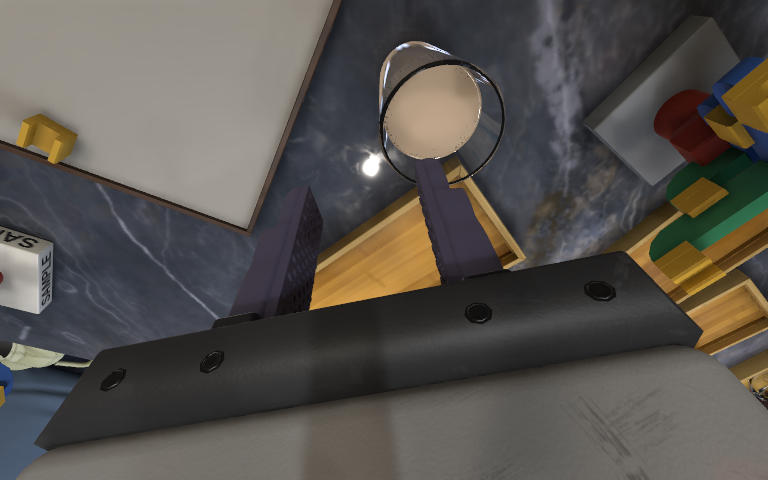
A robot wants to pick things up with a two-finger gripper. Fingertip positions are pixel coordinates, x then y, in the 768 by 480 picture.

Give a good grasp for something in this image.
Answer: [[18, 118], [85, 154]]

